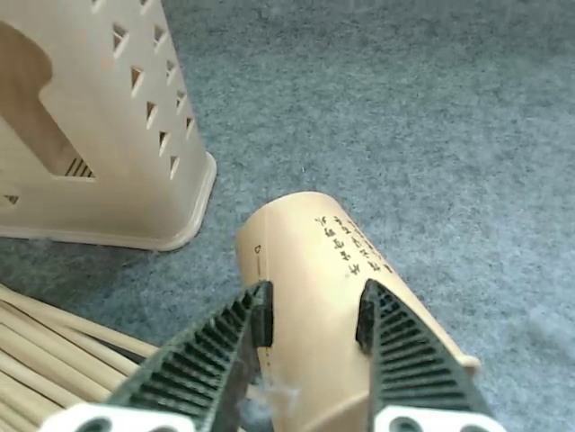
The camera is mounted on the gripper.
Quick one: depth of the point at (122, 289)?
(A) 8 in (B) 13 in (C) 37 in (D) 22 in
(A)

Tell me the distance from the camera to the point at (76, 361).
(A) 5 in (B) 7 in
(B)

What distance separates the point at (517, 40) from the camera?
(A) 12 in (B) 21 in (C) 35 in
(A)

